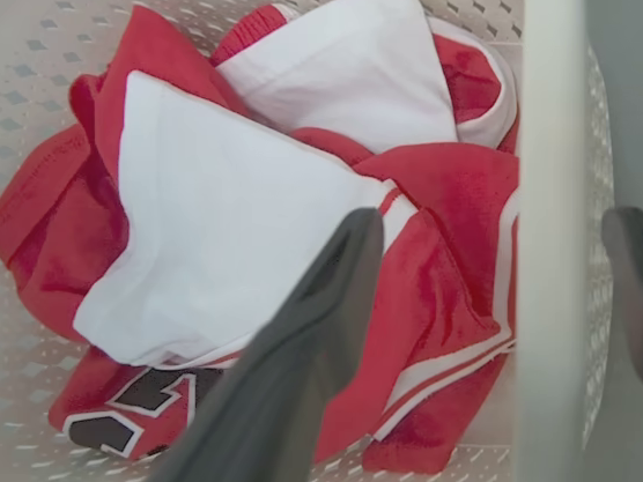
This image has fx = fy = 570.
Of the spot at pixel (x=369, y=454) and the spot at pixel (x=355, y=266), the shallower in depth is the spot at pixel (x=355, y=266).
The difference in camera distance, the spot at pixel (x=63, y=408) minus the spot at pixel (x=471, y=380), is 5.9 cm.
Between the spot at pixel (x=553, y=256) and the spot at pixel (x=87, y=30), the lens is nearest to the spot at pixel (x=553, y=256).
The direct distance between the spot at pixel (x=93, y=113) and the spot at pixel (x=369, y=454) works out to 18.5 cm.
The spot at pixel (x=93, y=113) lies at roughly 27.0 cm from the camera.
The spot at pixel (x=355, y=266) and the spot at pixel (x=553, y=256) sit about 3.3 cm from each other.
